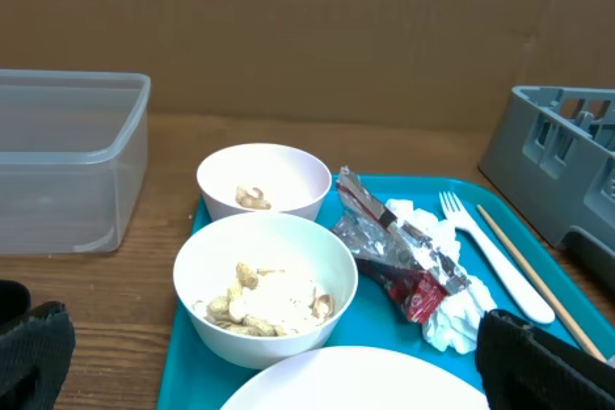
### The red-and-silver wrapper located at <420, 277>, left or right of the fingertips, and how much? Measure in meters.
Approximately 0.09 meters right.

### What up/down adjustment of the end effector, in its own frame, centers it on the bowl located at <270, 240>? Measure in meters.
The up/down move of the end effector in its own frame that lines it up with the bowl located at <270, 240> is 0.12 meters down.

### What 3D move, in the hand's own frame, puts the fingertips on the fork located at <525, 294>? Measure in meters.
Move the gripper 0.19 meters right, 0.15 meters down and 0.18 meters forward.

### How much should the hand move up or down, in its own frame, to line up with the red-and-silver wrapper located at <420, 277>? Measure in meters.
It's 0.11 meters down in the gripper's frame.

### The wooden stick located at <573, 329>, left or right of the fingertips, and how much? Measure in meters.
Approximately 0.21 meters right.

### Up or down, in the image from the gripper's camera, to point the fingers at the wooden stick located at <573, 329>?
It's down.

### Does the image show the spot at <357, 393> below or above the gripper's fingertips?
The spot at <357, 393> appears below the gripper's fingertips in the image.

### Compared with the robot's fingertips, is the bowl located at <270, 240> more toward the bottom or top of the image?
The bowl located at <270, 240> is nearer the top of the image than the robot's fingertips.

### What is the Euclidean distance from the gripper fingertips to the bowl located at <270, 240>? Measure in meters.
Estimated at 0.23 meters.

